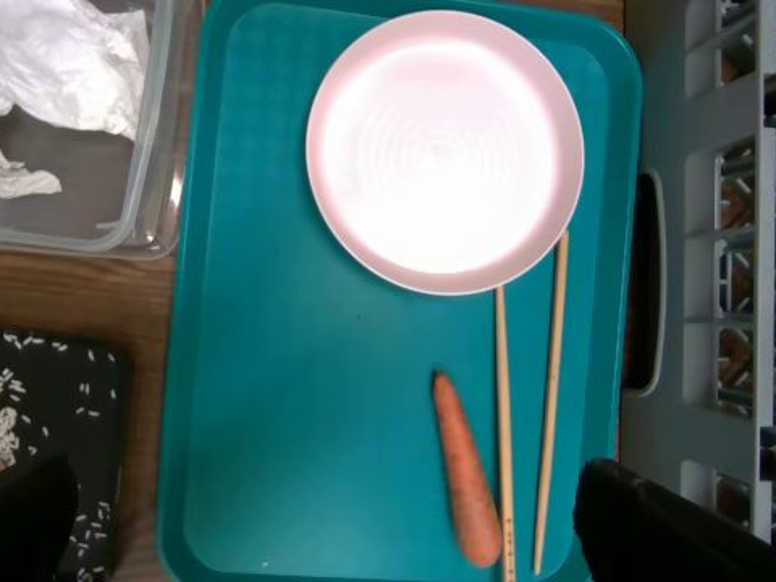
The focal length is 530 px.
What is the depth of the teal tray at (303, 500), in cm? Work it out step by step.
Physical size: about 30.1 cm
Opposite edges: (177, 280), (623, 314)
Size in pixels = sqrt((623 - 177)^2 + (314 - 280)^2) = 447 px
Depth = focal length * physical size / size in pixels = 530 * 30.1 / 447 = 35.7 cm
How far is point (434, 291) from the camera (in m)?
0.339
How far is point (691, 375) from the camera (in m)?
0.320
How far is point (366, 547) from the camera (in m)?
0.354
